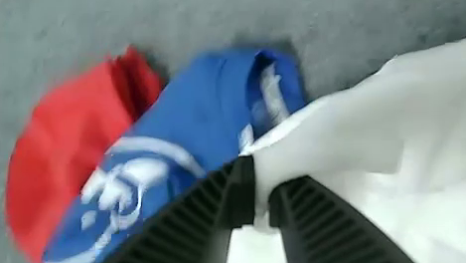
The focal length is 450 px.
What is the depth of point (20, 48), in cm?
45.8
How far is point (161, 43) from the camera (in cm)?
38.0
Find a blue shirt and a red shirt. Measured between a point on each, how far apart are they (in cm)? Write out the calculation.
Blue shirt: pixel (198, 140), depth ≈ 30.5 cm
Red shirt: pixel (64, 140), depth ≈ 34.4 cm
Gap across the image ≈ 11.0 cm
Depth gap = 34.4 - 30.5 = 3.9 cm
Straight-line distance = sqrt(gap across the image^2 + depth gap^2) = sqrt(11.0^2 + 3.9^2) = 11.7 cm
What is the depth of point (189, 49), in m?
0.37
